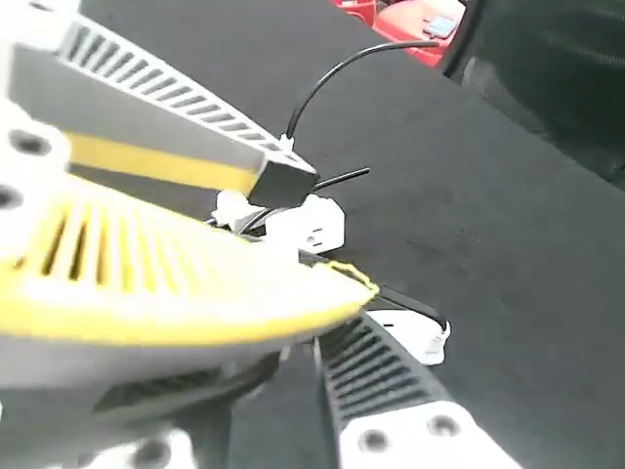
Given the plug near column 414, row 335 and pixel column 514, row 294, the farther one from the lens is pixel column 514, row 294.
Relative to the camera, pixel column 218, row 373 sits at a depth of 8.7 cm.
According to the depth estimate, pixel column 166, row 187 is 34.7 cm from the camera.
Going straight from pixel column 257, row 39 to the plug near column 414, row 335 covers 42.1 cm.
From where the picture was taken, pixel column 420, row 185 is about 39.2 cm away.
